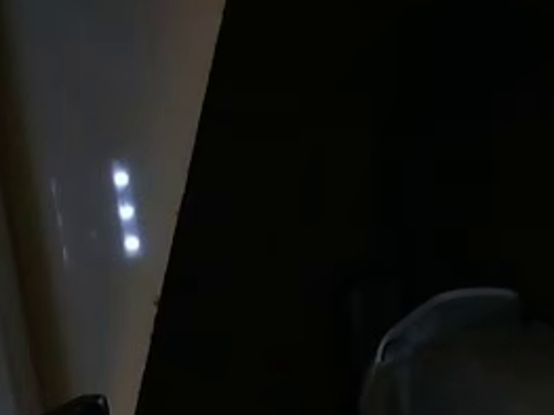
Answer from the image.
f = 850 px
i need the depth for the point at x=70, y=38
I need it in cm. Tell me briefly. -> Somewhere near 61.0 cm.
Could you check if the point at x=194, y=350 is closer to the camera than 90 cm? -> yes
31 cm — is the point at x=123, y=346 closer than that to the camera? -> no
Report the depth value at the point at x=60, y=148. I need it in cm. Tell me briefly. -> 60.7 cm or so.
How far does the point at x=129, y=312 sit from the point at x=194, y=247 in cm? Tell me briefly. -> It's about 6.7 cm.
